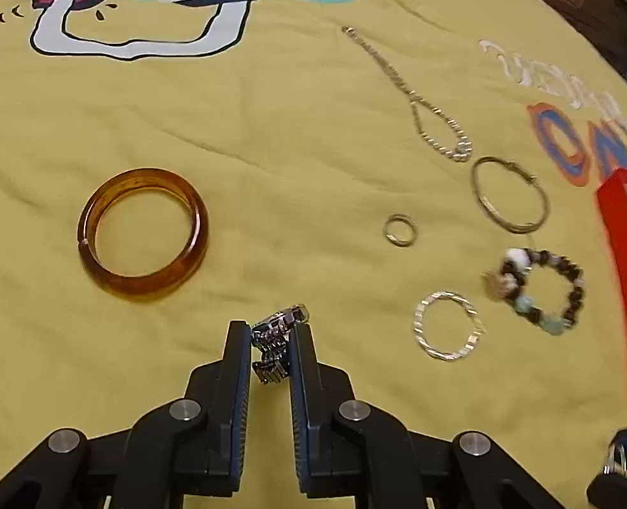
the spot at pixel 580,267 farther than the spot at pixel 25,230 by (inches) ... 2.2
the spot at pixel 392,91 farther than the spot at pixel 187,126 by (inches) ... 2.3
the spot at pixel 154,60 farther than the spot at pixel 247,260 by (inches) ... 2.8
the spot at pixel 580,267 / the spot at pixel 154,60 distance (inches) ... 14.8
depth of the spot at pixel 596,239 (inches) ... 10.5
